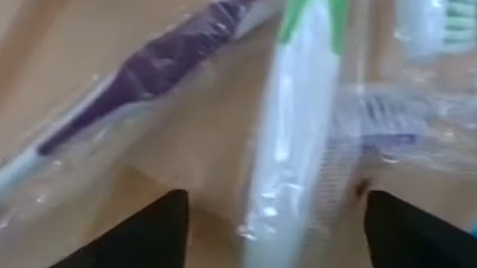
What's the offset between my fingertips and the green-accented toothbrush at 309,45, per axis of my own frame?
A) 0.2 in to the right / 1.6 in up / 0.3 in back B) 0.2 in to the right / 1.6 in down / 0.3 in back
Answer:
A
